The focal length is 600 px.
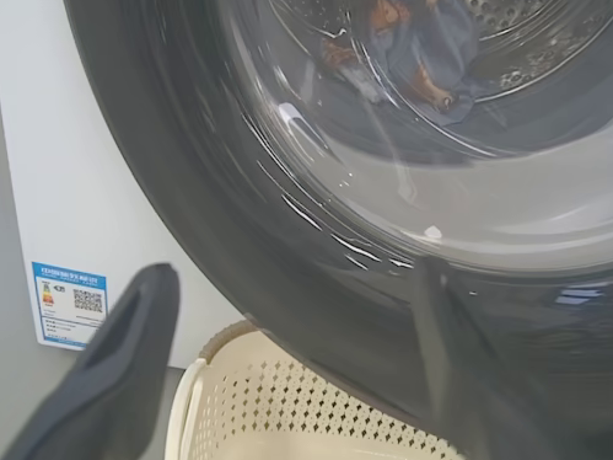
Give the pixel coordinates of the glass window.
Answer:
(558, 145)

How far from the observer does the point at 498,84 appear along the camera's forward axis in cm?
44.0

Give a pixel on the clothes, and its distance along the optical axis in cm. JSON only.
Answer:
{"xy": [429, 43], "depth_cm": 44.2}

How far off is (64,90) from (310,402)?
0.34 metres

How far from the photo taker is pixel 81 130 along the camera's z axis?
42.7 centimetres

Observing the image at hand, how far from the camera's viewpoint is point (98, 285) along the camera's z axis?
53.2 cm

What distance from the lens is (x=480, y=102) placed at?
444 millimetres

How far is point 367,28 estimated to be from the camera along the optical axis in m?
0.44

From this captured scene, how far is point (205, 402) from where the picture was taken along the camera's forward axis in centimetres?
48.7

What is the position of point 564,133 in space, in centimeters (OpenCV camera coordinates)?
(18.1, -6.7, 41.6)

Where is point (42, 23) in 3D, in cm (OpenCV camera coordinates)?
(-16.9, -13.1, 37.4)

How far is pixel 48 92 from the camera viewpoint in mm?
408

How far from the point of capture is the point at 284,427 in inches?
22.82
